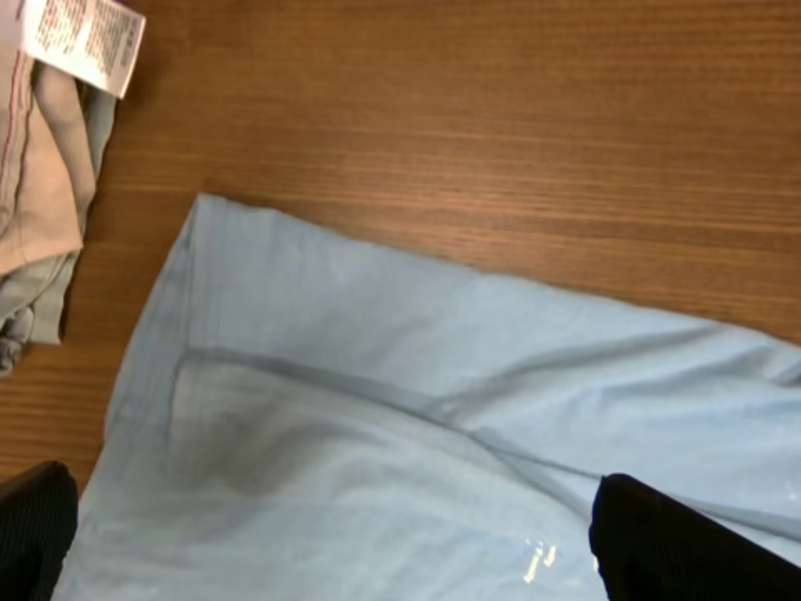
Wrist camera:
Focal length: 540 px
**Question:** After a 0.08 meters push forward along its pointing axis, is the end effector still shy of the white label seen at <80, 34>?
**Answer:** Yes

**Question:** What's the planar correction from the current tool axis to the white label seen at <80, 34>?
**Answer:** You'd go 0.111 meters to the left and 0.074 meters up.

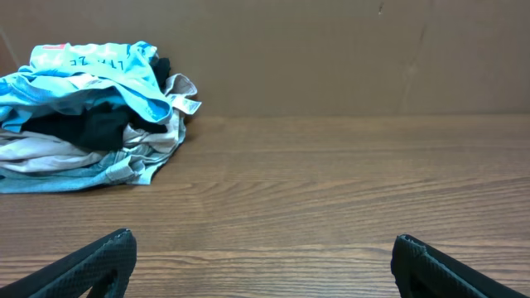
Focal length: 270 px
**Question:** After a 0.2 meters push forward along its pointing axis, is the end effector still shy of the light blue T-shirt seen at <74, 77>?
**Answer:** Yes

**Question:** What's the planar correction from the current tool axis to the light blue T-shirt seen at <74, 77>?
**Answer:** You'd go 0.250 meters to the left and 0.004 meters up.

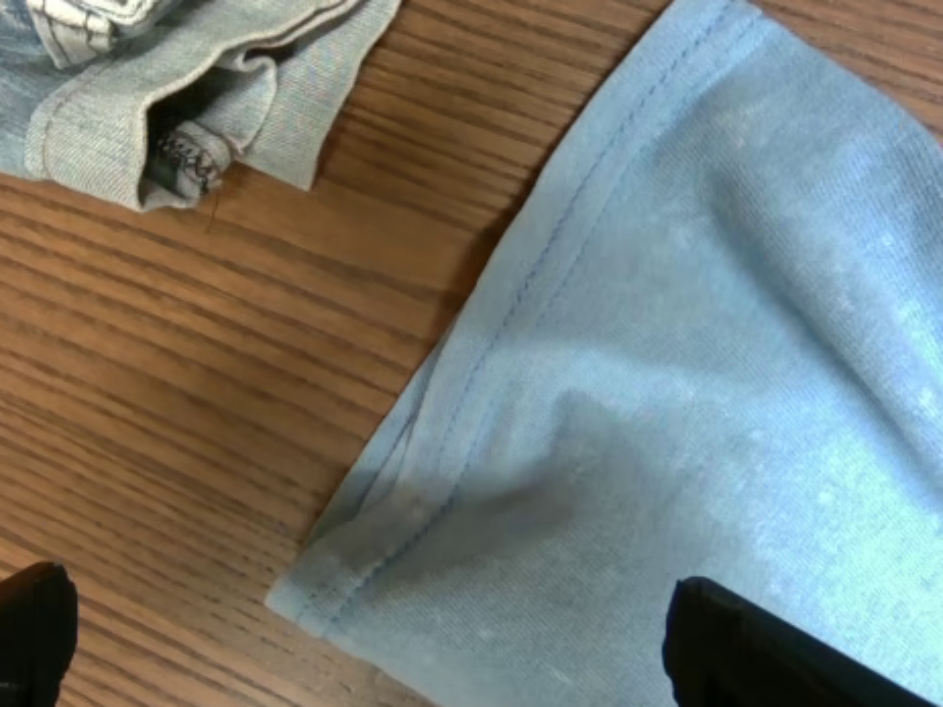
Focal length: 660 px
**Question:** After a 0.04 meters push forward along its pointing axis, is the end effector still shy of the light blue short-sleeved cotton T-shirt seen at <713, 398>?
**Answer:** Yes

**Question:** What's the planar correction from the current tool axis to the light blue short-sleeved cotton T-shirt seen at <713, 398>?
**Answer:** You'd go 0.076 meters to the right and 0.002 meters up.

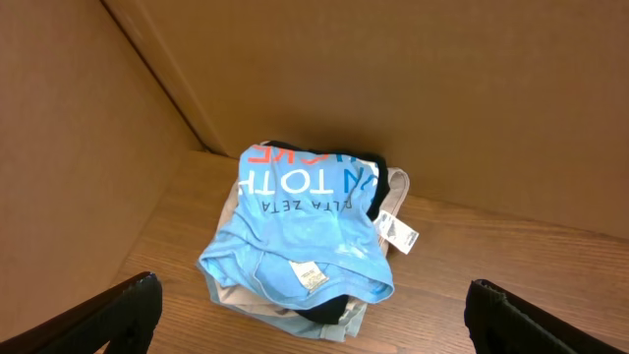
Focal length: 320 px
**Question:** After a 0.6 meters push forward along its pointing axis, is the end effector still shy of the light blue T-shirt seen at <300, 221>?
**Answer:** No

